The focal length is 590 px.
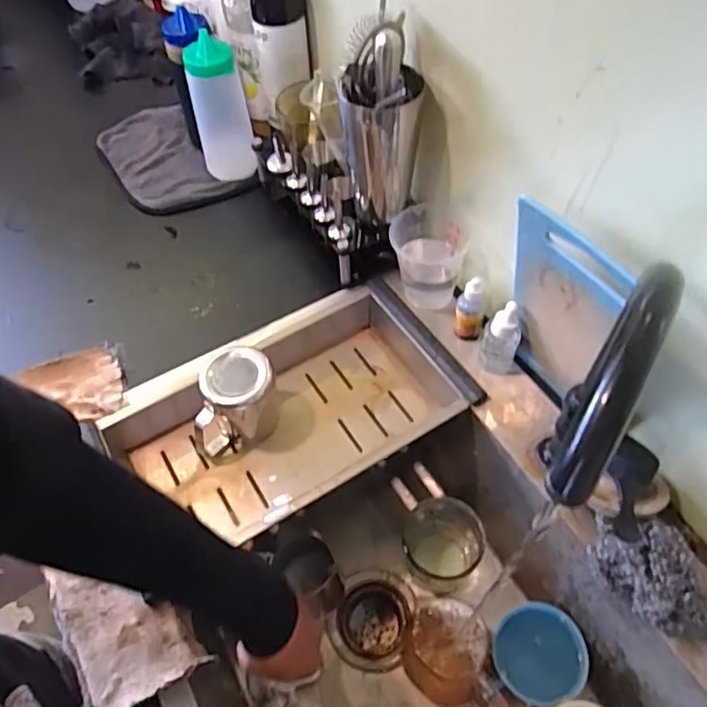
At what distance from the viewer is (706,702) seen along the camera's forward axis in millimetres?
473

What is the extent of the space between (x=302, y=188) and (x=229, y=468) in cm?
34.7

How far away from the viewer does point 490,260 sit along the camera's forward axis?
0.65 m

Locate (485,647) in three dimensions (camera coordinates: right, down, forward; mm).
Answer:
(129, 288, 583)

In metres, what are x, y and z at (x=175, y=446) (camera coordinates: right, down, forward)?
(-0.196, 0.103, 0.655)

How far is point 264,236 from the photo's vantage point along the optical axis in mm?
778

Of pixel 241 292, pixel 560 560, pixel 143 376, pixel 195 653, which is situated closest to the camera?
pixel 195 653

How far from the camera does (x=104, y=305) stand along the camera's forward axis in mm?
734

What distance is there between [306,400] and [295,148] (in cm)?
31.9

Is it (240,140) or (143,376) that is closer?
(143,376)

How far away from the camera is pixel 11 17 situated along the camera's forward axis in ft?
3.53

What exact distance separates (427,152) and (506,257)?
14.6 centimetres

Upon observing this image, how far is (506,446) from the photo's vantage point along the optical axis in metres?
0.59

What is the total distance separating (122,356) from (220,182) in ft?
0.99

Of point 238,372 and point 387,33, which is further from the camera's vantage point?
point 238,372

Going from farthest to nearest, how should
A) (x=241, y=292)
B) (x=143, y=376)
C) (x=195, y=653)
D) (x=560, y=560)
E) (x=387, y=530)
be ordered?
(x=387, y=530)
(x=241, y=292)
(x=143, y=376)
(x=560, y=560)
(x=195, y=653)

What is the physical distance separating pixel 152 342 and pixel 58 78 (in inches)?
24.09

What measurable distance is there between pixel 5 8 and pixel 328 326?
912 mm

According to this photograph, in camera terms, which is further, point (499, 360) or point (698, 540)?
point (499, 360)

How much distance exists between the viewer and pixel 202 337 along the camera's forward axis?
0.68m

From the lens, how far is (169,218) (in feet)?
2.65

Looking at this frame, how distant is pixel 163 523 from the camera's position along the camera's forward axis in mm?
417

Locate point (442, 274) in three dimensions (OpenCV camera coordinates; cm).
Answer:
(9.7, -8.6, 64.7)
